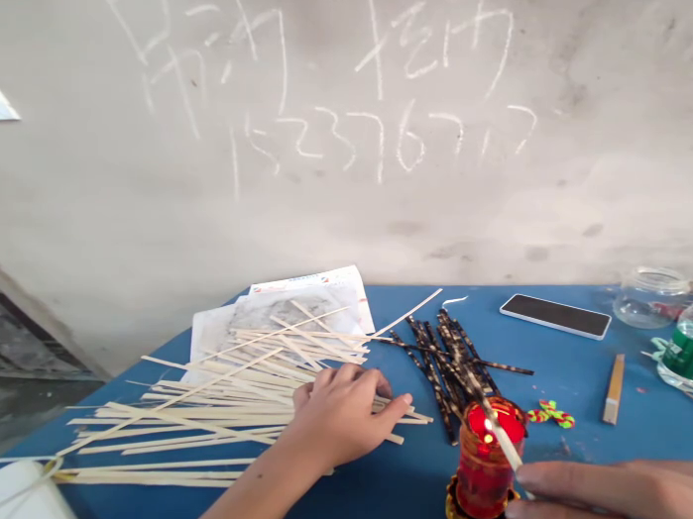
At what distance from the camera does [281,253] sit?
0.76m

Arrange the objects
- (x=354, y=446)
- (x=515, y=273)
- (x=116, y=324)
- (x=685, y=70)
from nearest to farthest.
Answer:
1. (x=354, y=446)
2. (x=685, y=70)
3. (x=515, y=273)
4. (x=116, y=324)

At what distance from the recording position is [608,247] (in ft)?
1.64

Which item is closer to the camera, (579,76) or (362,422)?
(362,422)

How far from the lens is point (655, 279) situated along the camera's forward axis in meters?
0.34

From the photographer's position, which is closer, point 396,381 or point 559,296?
point 396,381

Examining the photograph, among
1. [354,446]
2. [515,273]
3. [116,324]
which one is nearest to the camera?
[354,446]

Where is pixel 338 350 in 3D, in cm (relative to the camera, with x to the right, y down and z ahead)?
(-1.0, 17.5, 45.6)

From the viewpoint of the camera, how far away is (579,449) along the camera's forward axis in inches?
9.31

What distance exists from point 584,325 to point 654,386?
0.14 m

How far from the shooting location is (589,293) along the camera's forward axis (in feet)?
1.61

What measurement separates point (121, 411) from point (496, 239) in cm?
62.4

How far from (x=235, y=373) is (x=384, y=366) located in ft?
0.63

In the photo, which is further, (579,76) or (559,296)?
(559,296)

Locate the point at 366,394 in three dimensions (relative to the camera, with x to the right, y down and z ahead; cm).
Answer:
(1.9, 17.3, 29.5)

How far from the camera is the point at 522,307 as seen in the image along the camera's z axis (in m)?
0.48

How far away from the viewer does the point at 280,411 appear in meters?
0.36

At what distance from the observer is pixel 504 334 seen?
0.42 metres

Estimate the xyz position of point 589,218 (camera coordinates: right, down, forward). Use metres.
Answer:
(0.443, -0.103, 0.487)

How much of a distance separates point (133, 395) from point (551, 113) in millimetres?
768

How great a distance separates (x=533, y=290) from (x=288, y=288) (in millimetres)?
511

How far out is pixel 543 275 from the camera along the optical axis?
57.4cm

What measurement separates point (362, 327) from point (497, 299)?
0.829ft
